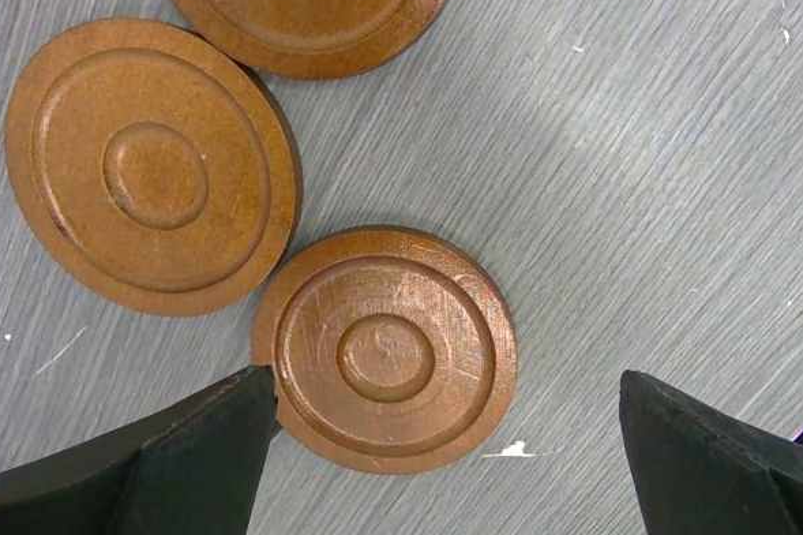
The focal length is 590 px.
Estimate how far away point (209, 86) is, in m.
0.21
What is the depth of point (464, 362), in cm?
24.3
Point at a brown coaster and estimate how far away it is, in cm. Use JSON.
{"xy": [152, 156], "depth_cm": 22.1}
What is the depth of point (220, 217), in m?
0.23
